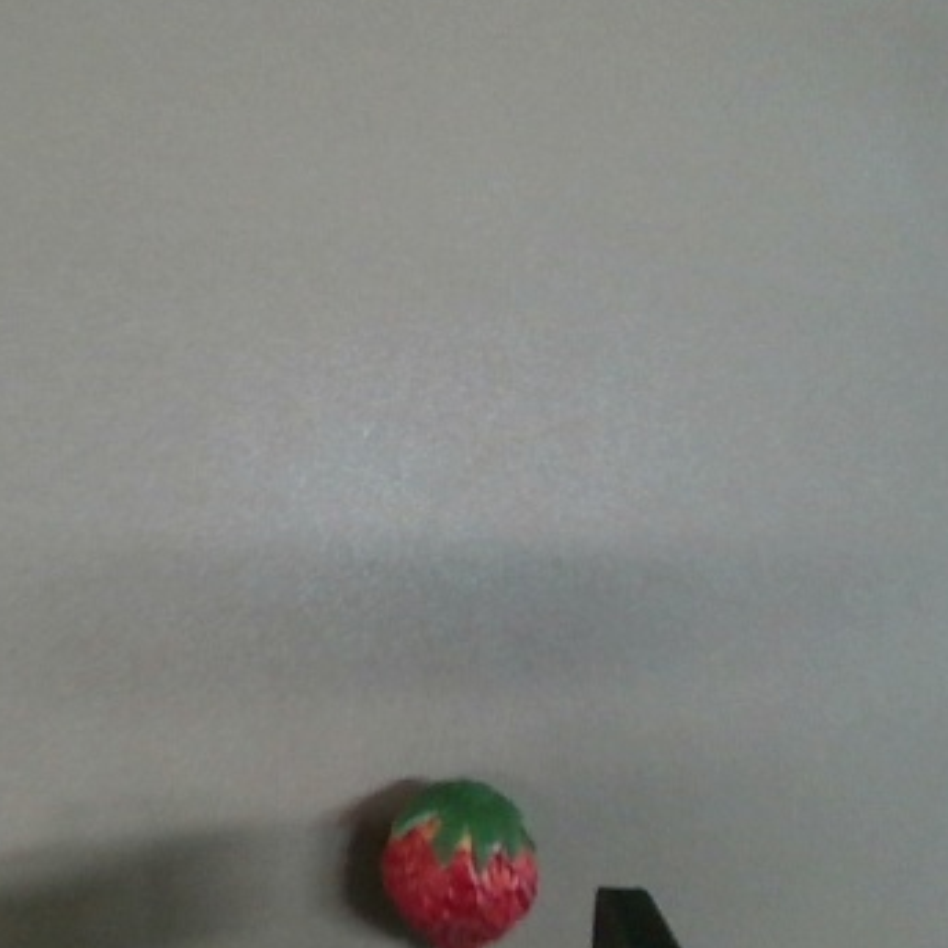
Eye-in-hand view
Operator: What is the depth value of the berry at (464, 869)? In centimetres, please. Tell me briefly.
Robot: Relative to the camera, the berry at (464, 869) sits at a depth of 20.6 cm.
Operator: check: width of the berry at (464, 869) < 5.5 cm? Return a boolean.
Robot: true
